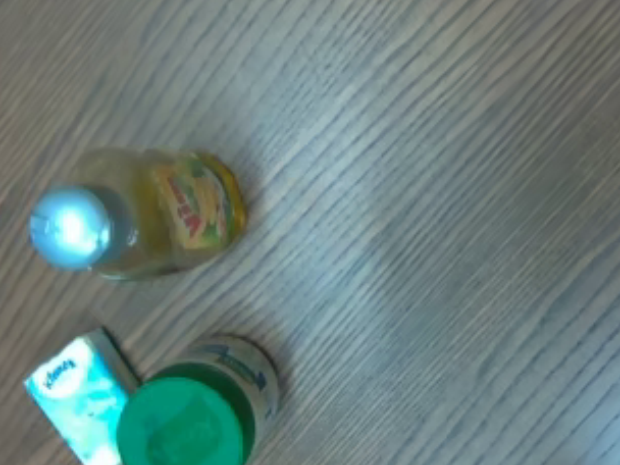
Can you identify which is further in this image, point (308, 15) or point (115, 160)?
point (308, 15)

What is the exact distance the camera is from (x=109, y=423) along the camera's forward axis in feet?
1.30

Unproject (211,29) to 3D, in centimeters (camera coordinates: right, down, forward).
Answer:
(-5.9, -12.0, 38.9)

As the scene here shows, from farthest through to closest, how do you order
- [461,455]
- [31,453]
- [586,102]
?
[31,453], [461,455], [586,102]

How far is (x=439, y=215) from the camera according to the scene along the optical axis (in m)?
0.38

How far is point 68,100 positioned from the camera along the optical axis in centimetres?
40.8

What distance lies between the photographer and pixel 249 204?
396 mm

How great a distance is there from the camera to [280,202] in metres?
0.39

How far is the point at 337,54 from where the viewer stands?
379mm

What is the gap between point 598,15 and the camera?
1.161 feet

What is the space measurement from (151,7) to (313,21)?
0.10 m

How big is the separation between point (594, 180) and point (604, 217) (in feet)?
0.07

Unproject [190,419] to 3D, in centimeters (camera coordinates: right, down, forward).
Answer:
(-5.8, 9.1, 32.5)

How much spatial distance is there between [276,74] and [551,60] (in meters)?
0.15

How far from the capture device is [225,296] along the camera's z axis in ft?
1.32

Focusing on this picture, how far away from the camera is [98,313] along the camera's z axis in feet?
1.37

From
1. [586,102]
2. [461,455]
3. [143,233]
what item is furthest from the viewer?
[461,455]

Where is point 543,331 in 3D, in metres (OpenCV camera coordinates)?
(0.132, 0.056, 0.375)

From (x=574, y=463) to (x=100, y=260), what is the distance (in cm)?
29.1

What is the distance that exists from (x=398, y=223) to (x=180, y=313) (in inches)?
5.69

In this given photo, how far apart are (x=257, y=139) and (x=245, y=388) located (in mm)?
144

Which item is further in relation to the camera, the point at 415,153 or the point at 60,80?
the point at 60,80

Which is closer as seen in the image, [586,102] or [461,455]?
[586,102]
